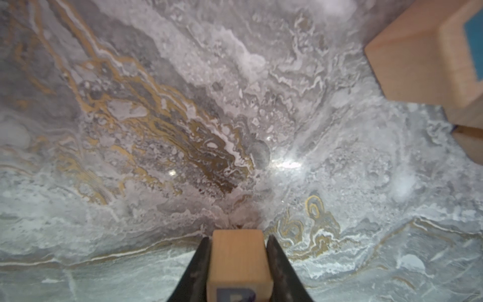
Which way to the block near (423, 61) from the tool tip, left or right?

Right.

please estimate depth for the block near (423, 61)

2.4 in.

